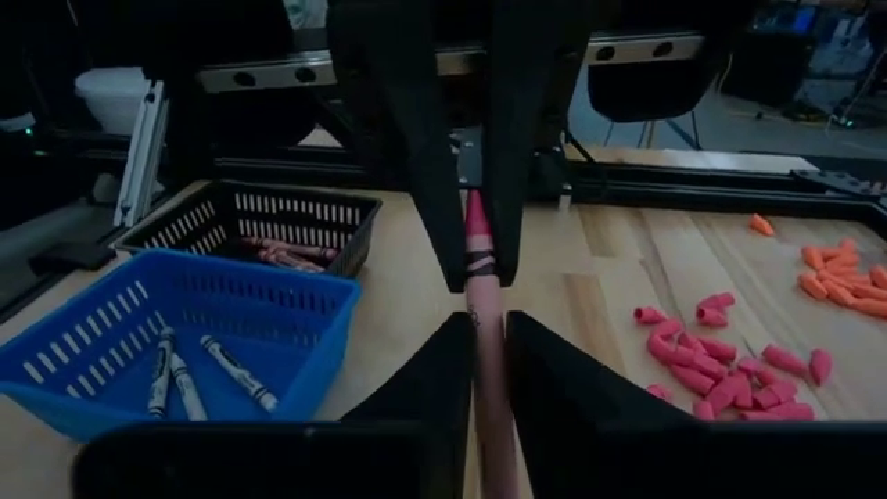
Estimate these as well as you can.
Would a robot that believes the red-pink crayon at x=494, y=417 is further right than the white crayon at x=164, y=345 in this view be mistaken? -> no
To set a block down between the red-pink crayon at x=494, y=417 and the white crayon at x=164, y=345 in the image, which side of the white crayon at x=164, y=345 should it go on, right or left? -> right
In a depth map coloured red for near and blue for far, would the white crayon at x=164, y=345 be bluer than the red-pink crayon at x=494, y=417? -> yes
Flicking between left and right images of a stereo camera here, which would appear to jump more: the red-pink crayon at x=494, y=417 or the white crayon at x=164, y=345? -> the red-pink crayon
